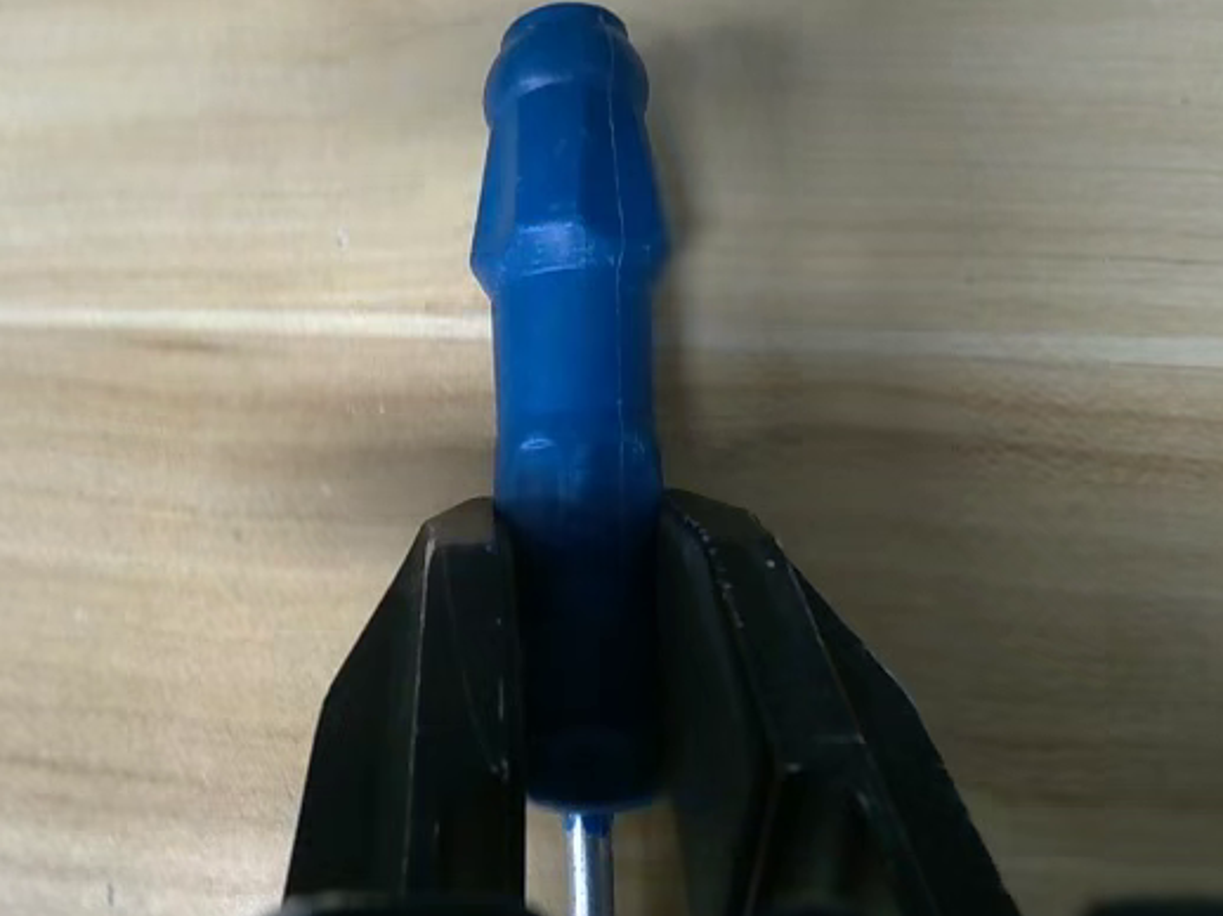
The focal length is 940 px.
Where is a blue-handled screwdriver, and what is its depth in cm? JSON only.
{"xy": [570, 371], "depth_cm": 9.6}
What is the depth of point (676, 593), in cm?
8.4
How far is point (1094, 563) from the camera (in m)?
0.10
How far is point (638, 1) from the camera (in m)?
0.14
